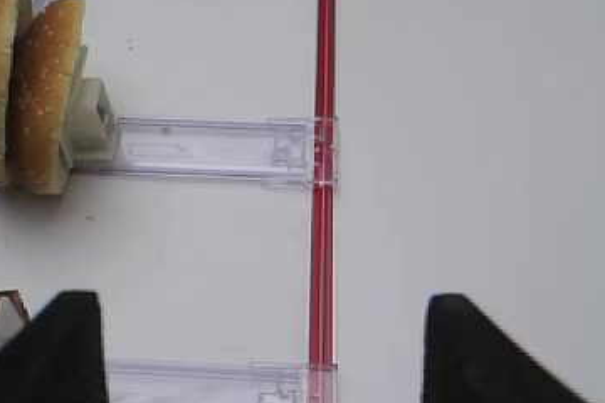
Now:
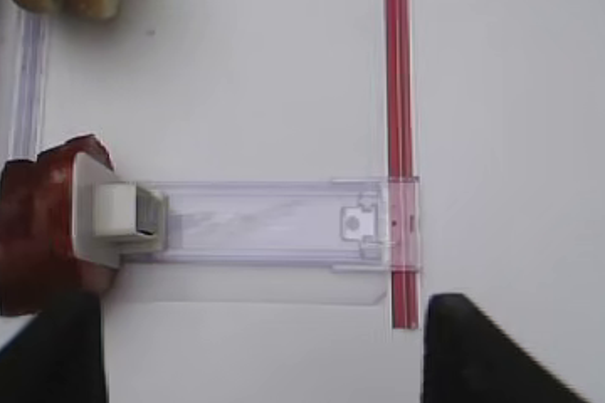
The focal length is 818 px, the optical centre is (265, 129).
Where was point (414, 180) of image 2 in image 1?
[333, 368]
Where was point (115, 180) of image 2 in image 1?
hidden
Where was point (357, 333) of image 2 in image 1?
out of view
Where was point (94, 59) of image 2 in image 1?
[31, 238]
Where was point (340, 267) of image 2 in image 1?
out of view
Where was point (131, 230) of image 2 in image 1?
hidden
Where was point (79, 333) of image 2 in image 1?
on the gripper
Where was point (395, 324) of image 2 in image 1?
out of view
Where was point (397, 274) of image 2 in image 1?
out of view
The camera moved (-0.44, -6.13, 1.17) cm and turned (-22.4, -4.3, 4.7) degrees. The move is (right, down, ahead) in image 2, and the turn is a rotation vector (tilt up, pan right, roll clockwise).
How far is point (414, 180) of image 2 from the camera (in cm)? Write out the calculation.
Same point in image 1: (333, 368)
Lens distortion: small
With the camera's turn undone = (333, 368) rotated by (22.4, 4.3, -4.7) degrees = (399, 34)
Shift in y = 34 - 180 = -146 px
Pixels from centre = 34 - 129 = -95 px
Depth = (focal length * move down - pixels from centre * move ahead) / shift = (818 * (-6.13) - (-95) * 1.17) / (-146) = (-5014.34 - (-111.15)) / (-146) = -4903.19 / (-146) = 33.6 cm
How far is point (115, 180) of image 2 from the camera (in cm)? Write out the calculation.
Same point in image 1: hidden, so can't triangulate
Depth ≈ 33.2 cm
